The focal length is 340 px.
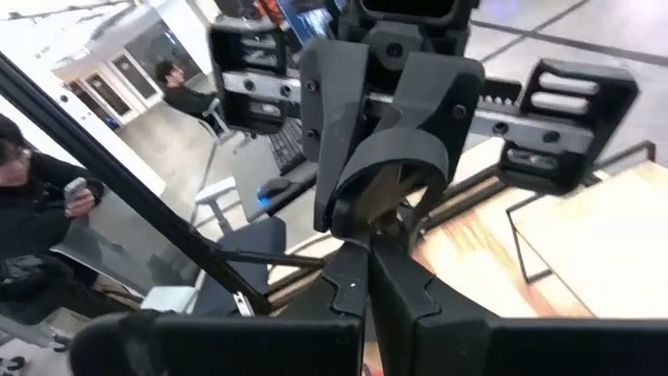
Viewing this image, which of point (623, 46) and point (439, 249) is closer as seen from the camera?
point (439, 249)

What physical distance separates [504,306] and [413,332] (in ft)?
1.982

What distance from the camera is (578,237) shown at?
1.454ft

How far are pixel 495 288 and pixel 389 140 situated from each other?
1.873ft

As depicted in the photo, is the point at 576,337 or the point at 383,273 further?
the point at 383,273

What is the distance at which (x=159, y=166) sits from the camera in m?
4.465

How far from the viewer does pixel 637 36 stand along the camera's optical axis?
2.275 metres

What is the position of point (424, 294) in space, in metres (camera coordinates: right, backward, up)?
(0.018, -0.067, -0.021)

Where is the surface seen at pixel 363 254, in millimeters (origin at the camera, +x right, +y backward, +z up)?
(8, -88, -17)

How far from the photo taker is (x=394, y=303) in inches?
2.82

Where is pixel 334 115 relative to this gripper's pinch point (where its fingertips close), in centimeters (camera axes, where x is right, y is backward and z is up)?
(-1.1, -3.7, 5.0)

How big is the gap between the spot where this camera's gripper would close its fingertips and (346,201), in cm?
2.3

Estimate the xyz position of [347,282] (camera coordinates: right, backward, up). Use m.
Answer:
(0.003, -0.071, -0.020)

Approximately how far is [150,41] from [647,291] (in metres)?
5.261

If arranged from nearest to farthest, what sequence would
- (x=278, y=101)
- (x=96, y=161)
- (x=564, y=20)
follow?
(x=278, y=101) < (x=96, y=161) < (x=564, y=20)

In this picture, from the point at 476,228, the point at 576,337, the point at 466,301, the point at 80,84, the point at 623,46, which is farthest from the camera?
the point at 80,84

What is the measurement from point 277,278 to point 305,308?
0.870m

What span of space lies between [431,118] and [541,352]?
0.119 meters

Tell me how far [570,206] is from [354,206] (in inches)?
19.09

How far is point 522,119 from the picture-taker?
150 mm

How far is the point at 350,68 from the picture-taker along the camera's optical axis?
151 millimetres

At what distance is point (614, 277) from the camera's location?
15.30 inches

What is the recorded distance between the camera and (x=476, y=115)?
157 mm

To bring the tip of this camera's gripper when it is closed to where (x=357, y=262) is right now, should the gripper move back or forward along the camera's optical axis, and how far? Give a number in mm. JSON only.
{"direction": "back", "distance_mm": 27}

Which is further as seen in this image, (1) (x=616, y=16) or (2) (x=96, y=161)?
(1) (x=616, y=16)

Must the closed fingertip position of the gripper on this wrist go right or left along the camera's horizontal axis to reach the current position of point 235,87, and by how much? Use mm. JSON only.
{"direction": "left", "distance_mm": 64}

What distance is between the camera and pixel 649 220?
1.364ft
